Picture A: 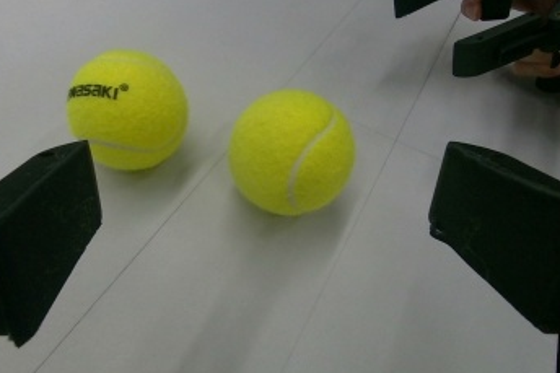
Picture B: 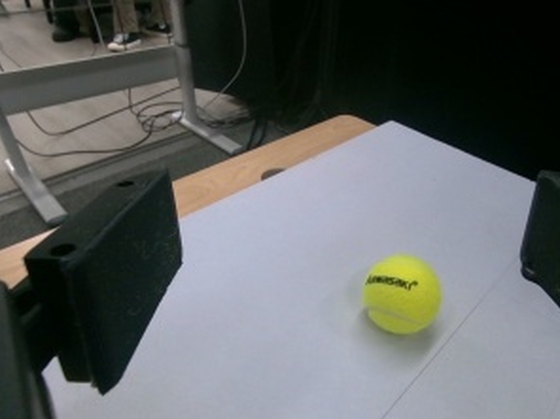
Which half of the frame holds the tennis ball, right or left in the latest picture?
right

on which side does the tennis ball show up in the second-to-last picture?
left

